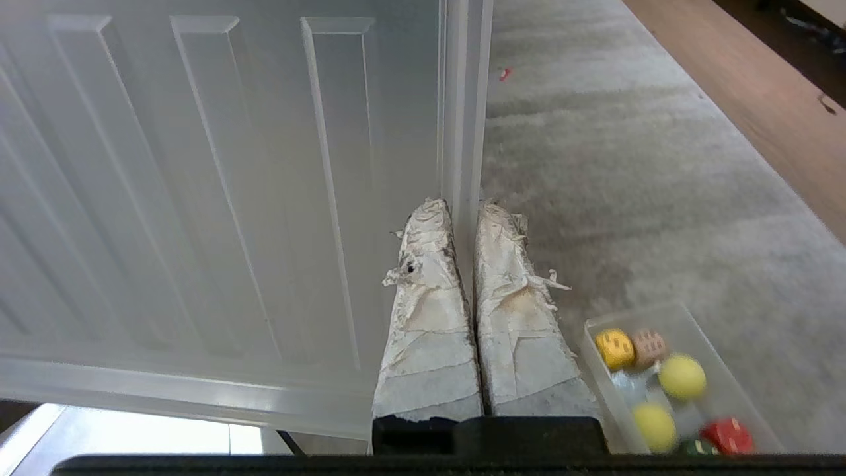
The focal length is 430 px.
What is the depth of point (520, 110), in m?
1.125
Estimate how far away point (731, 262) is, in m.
0.816
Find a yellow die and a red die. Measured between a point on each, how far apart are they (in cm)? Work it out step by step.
Yellow die: pixel (615, 348), depth ≈ 66.7 cm
Red die: pixel (725, 435), depth ≈ 58.9 cm
Offset across the image ≈ 15.9 cm
Depth offset = 66.7 − 58.9 = 7.8 cm
Straight-line distance = √(offset across the image² + depth offset²) = √(15.9² + 7.8²) = 17.7 cm
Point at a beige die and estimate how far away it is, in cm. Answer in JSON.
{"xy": [649, 345], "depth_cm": 66.9}
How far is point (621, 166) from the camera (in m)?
0.984
